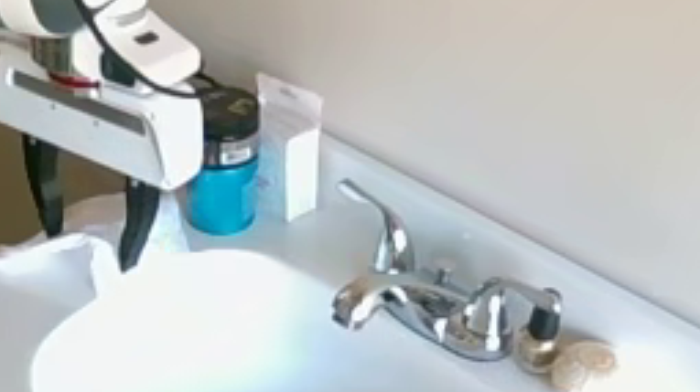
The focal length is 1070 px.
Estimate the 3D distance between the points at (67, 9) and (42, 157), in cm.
23.4
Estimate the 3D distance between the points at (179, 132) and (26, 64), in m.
0.149
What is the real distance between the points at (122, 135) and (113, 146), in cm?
1.5
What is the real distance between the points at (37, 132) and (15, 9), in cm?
21.0
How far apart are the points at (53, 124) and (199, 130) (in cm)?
12.7
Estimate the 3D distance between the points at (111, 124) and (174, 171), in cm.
6.4
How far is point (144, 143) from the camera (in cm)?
80.5
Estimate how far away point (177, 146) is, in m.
0.795
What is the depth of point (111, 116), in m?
0.817
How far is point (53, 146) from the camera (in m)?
0.889
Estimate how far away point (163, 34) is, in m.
0.803
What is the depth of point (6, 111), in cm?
88.0
